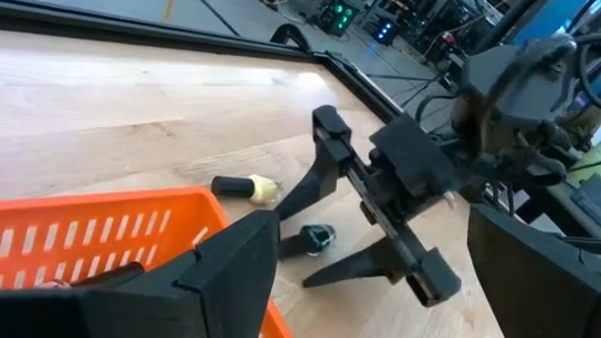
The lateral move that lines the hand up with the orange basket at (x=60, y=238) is 5.2 inches left.
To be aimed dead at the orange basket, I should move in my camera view down.
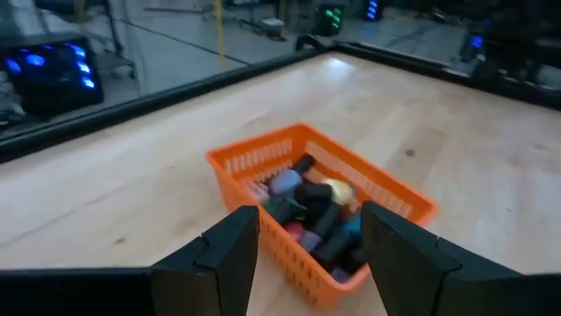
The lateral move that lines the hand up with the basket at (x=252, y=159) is 1.6 inches left.
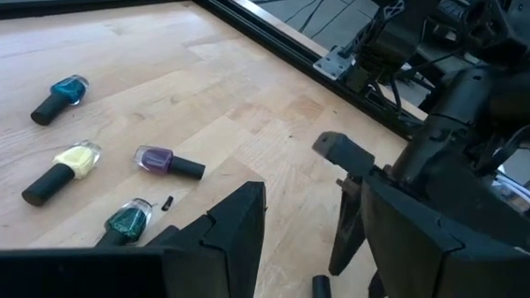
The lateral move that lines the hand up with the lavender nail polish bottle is 5.0 inches left.
